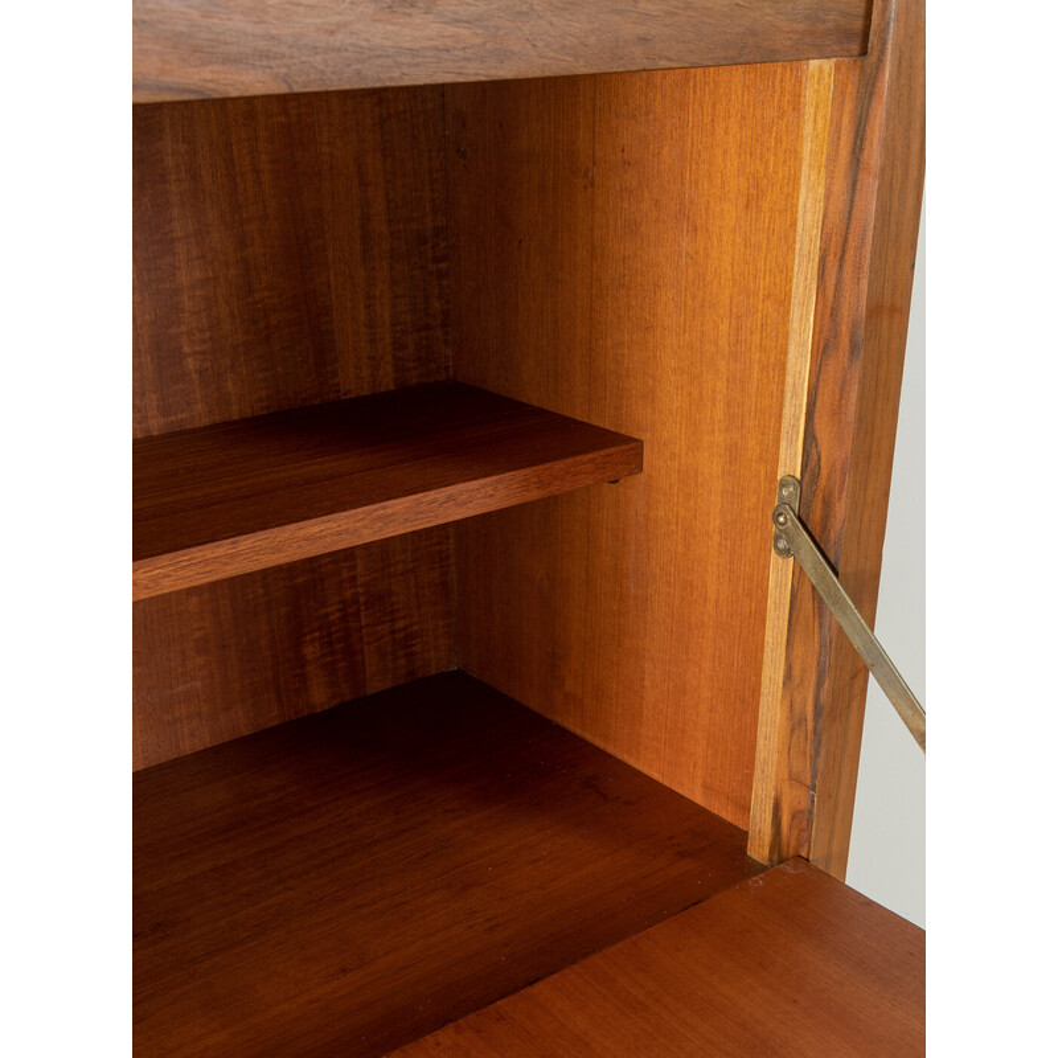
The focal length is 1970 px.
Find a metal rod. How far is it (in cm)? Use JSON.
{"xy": [848, 616], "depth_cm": 90.8}
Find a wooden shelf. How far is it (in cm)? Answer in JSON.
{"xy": [347, 478], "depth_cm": 94.7}
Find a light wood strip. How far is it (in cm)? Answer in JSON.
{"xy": [790, 445], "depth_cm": 91.5}
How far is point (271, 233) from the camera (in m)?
1.04
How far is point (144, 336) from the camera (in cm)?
100.7
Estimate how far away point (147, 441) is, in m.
1.02
